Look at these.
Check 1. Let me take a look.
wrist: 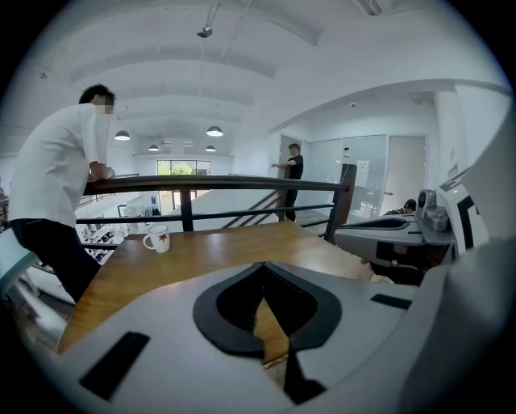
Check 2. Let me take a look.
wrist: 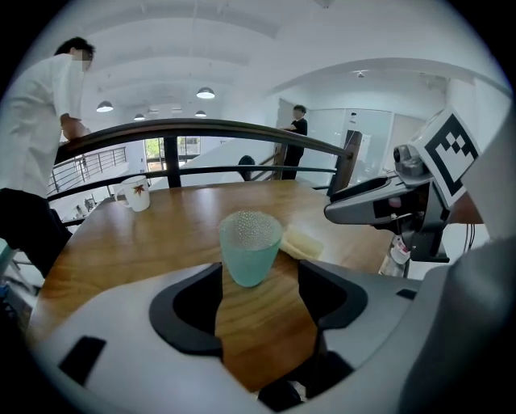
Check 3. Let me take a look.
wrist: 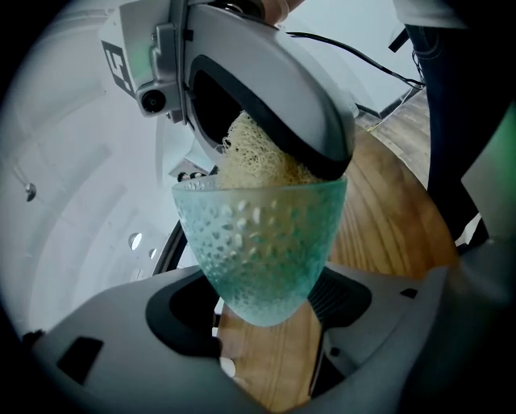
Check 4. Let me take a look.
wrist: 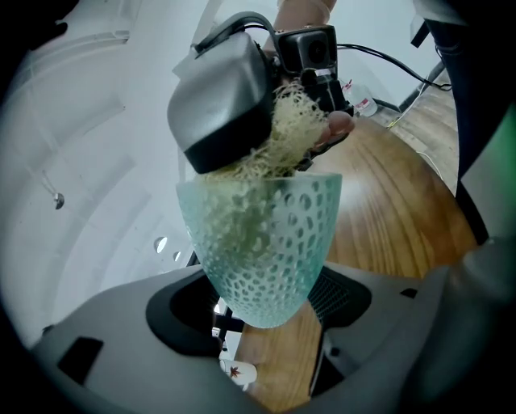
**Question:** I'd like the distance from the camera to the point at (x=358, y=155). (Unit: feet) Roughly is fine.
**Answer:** Depth: 1 ft.

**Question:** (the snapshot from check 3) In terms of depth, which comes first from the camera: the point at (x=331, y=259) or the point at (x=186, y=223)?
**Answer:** The nearer one is the point at (x=186, y=223).

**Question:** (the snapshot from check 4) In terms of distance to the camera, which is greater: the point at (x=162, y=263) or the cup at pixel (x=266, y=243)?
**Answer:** the point at (x=162, y=263)

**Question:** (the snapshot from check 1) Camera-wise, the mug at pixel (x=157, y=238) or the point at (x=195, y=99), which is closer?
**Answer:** The mug at pixel (x=157, y=238) is closer.

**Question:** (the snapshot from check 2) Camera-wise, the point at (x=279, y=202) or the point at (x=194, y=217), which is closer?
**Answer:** the point at (x=194, y=217)

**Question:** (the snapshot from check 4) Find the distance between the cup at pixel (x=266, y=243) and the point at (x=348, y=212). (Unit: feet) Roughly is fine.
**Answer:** ~1 ft

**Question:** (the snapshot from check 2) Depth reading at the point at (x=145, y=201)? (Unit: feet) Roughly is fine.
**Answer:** Its depth is about 1 ft.

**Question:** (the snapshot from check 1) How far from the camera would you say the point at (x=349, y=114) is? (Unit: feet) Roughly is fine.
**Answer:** 9 ft.

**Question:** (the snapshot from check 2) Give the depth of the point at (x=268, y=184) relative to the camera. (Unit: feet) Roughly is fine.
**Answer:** The point at (x=268, y=184) sits about 2 ft away.

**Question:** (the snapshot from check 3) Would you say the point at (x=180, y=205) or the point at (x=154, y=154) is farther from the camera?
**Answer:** The more distant is the point at (x=154, y=154).

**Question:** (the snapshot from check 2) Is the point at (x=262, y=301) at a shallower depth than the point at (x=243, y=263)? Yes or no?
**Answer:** no

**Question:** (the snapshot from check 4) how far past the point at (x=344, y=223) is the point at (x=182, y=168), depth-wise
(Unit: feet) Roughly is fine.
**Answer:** The point at (x=182, y=168) sits 7 ft further back.

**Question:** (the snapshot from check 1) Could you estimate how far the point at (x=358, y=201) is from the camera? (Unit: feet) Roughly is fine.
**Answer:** I'd estimate 10 ft.

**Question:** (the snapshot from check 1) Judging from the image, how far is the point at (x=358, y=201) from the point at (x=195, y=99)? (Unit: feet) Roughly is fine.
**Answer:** It comes to 19 ft.

